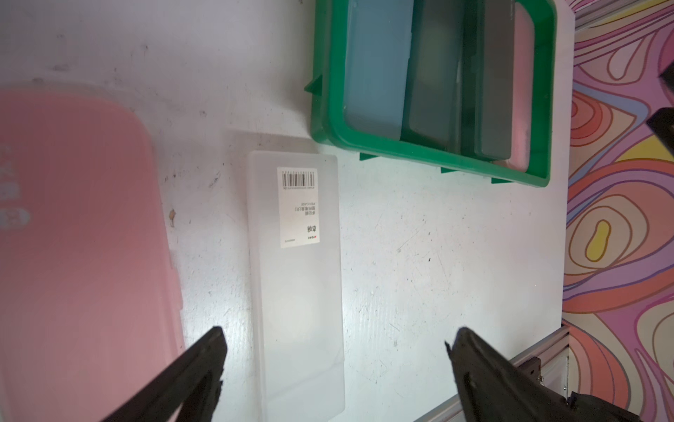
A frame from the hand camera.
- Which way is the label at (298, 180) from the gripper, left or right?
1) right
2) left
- 2) left
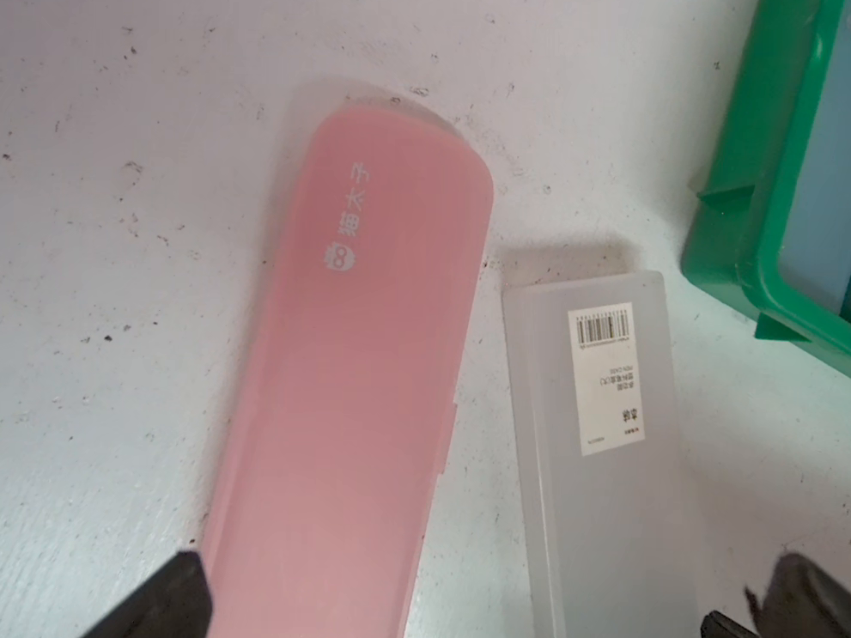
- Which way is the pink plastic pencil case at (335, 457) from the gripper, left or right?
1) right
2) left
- 2) left
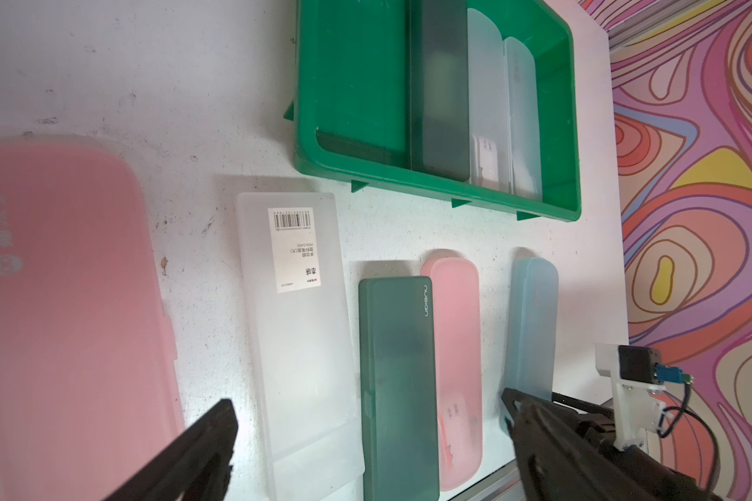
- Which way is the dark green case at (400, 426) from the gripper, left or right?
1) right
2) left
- 1) right
